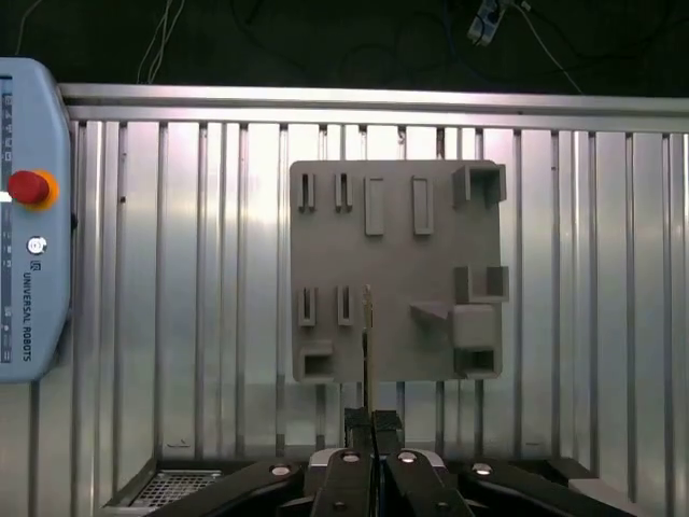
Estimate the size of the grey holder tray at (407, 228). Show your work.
Actual size ≈ 21.6 cm
Edges: (398, 161), (401, 380)
Size in pixels = √((401 - 398)² + (380 - 161)²) = 219 px
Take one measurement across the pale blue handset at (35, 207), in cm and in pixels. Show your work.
Actual size ≈ 28.9 cm
Edges: (35, 61), (35, 379)
Size in pixels = 379 - 61 = 318 px
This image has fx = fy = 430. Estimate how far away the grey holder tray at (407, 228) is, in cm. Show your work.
Distance from the camera = focal length · actual size / size in pixels = 430 · 21.6 / 219 = 42.4 cm
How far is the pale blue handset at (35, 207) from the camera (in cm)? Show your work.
Distance from the camera = focal length · actual size / size in pixels = 430 · 28.9 / 318 = 39.1 cm
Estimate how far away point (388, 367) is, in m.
0.42
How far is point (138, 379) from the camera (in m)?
0.42
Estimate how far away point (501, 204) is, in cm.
43.3
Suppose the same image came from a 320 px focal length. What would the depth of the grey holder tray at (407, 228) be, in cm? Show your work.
Distance from the camera = focal length · actual size / size in pixels = 320 · 21.6 / 219 = 31.6 cm
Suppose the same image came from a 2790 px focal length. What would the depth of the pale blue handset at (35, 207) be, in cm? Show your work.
Distance from the camera = focal length · actual size / size in pixels = 2790 · 28.9 / 318 = 253.6 cm
